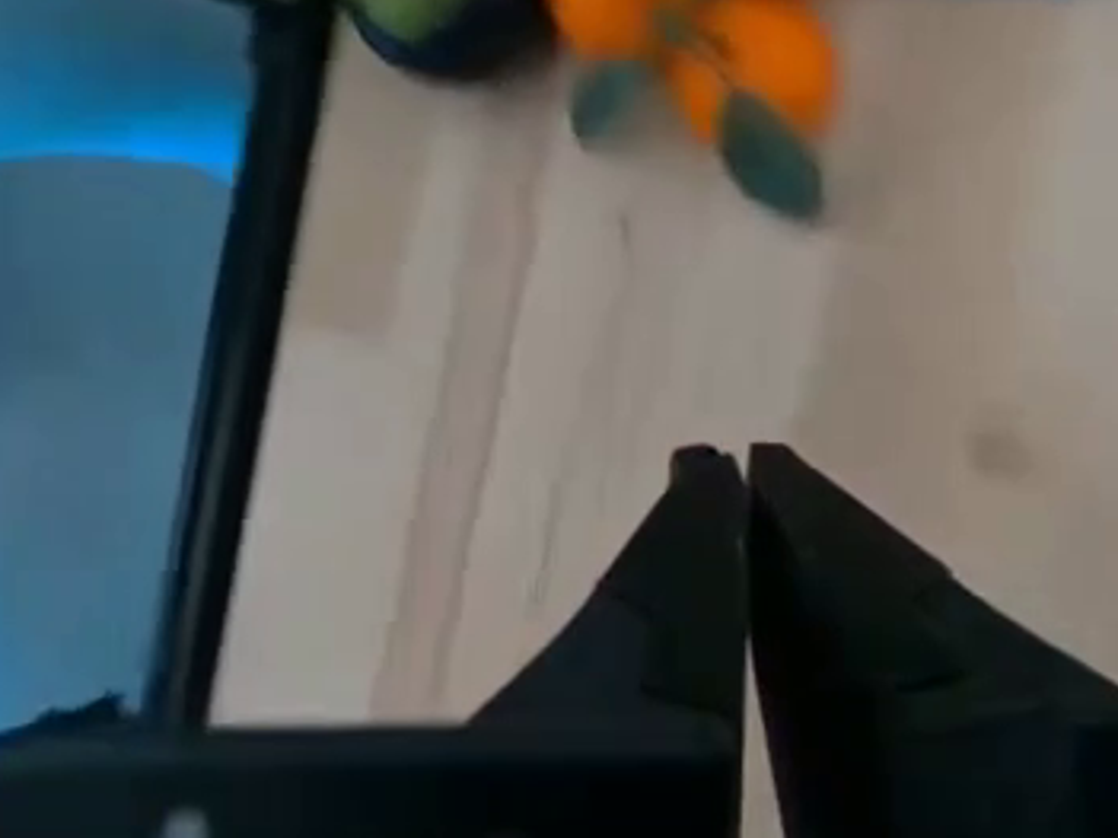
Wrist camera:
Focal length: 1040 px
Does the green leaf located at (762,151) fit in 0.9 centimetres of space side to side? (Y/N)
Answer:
N
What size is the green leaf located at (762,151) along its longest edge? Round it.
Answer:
4 centimetres
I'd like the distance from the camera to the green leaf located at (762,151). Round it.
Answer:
27 centimetres
